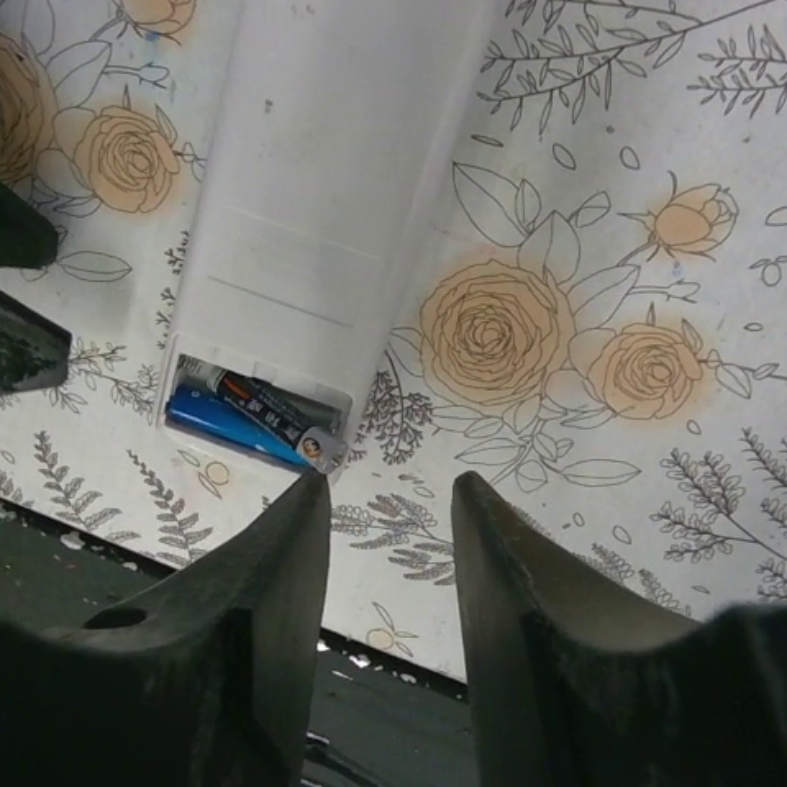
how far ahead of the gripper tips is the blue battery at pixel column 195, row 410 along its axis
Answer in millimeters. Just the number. 37
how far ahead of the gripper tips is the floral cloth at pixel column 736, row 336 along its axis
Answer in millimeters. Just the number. 47
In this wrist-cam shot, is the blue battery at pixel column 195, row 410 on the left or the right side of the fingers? left
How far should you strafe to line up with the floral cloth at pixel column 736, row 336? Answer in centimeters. right: 8.8
